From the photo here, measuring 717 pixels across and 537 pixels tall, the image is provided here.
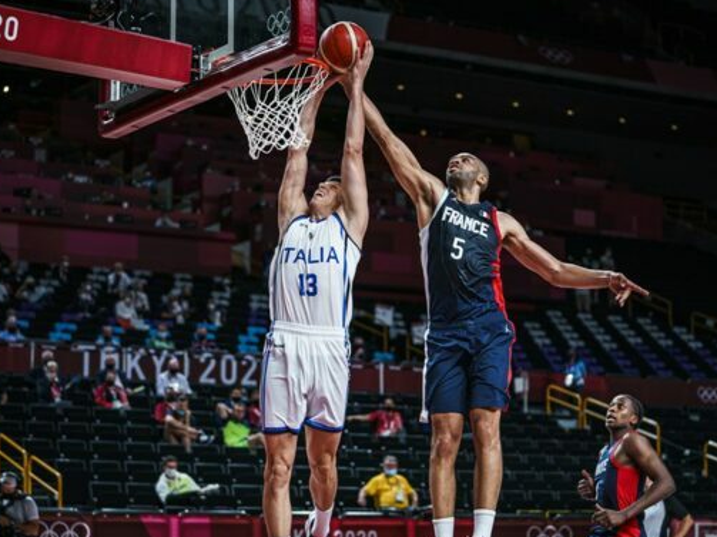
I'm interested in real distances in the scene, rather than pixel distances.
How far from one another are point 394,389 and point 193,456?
7.92m

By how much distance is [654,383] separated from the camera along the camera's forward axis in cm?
3114

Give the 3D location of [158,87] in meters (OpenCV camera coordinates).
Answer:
(-1.52, -1.38, 10.62)

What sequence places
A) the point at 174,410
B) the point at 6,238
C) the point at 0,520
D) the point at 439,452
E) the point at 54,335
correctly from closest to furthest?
1. the point at 439,452
2. the point at 0,520
3. the point at 174,410
4. the point at 54,335
5. the point at 6,238

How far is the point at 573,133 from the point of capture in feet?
153

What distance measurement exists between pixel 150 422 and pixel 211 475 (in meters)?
2.21

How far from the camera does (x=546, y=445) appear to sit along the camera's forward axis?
2500 centimetres

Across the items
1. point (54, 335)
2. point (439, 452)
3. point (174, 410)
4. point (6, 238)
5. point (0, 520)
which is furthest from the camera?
point (6, 238)

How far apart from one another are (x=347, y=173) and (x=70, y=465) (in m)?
11.4

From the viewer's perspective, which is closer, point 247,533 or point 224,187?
point 247,533

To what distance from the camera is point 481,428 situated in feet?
27.2

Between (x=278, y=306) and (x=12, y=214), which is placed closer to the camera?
(x=278, y=306)

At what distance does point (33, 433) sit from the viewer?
19.9 m

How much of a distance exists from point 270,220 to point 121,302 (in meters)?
7.13

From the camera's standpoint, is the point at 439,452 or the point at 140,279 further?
the point at 140,279

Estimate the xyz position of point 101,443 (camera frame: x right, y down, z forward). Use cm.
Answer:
(-361, 247, 1960)

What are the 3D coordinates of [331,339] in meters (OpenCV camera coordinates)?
(-0.17, 0.45, 8.71)

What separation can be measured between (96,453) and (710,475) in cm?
1299

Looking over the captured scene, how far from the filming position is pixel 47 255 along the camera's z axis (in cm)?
3004

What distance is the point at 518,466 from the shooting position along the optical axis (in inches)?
916

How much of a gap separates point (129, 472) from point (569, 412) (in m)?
11.9

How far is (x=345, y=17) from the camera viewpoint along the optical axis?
36784mm

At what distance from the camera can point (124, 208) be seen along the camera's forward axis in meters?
31.8
